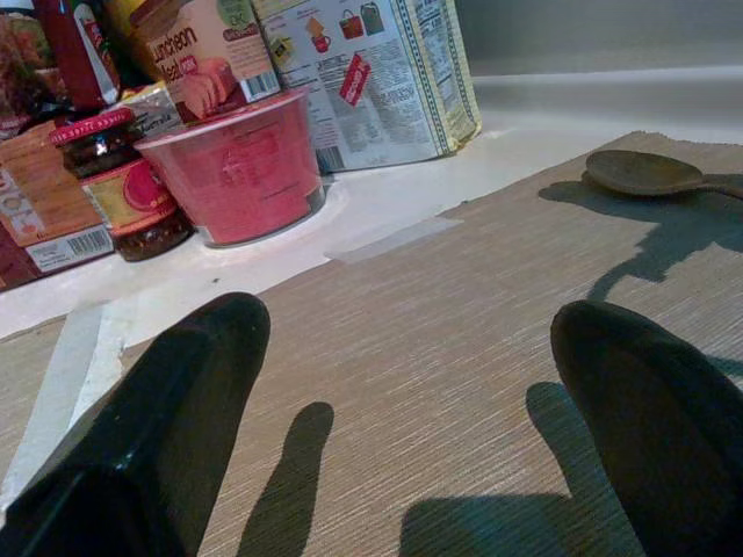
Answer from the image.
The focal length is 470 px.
Set the gripper width for the red tub: how wide is it (mm)? Number only.
102
Is the red tub nearer the camera than the wooden spoon, or is it the reverse?
wooden spoon
What's the range from the camera to the tin labelled luncheon meat @ (204, 43) (mm)? Number only.
285
